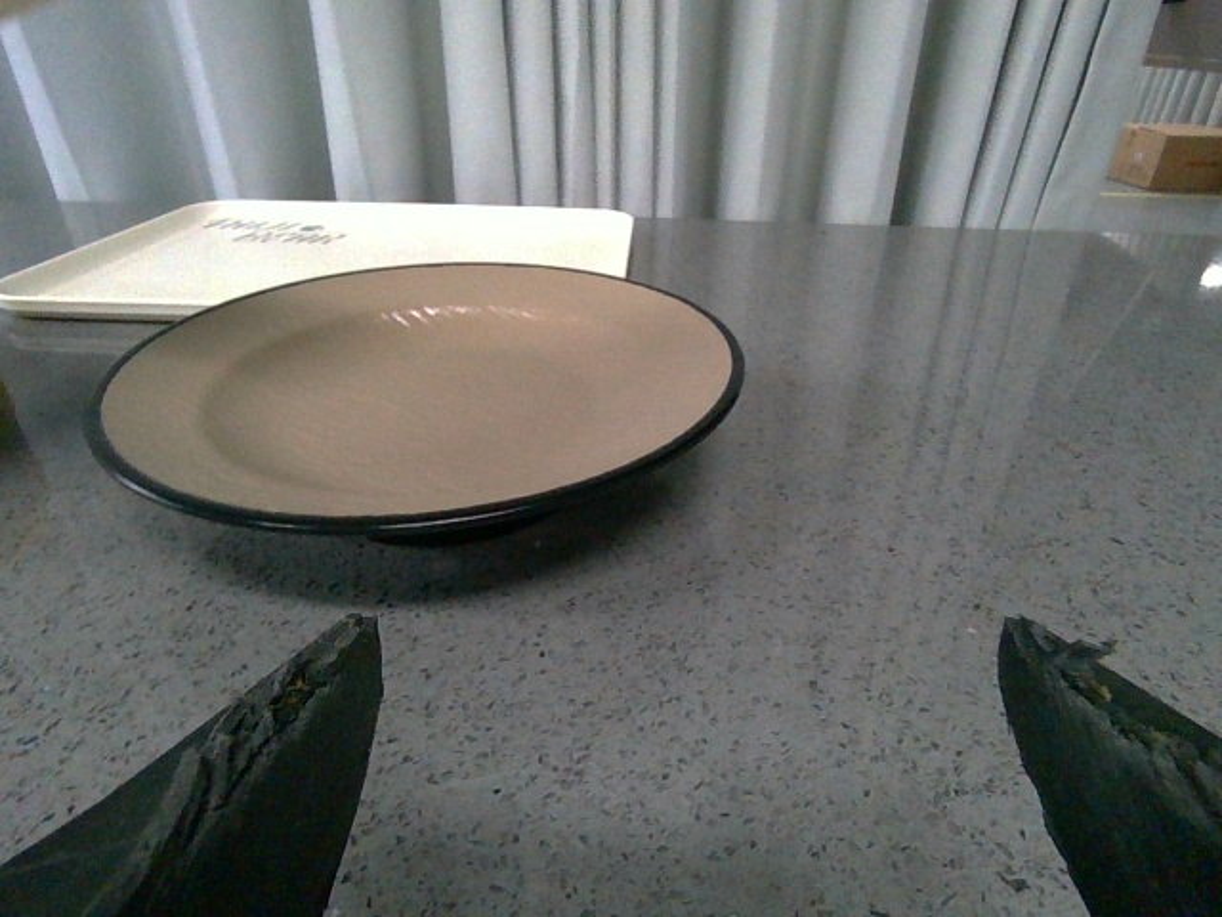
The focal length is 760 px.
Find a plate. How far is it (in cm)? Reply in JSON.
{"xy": [421, 383], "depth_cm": 32.3}
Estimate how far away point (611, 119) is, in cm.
65.9
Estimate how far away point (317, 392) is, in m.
0.30
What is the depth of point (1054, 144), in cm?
63.9
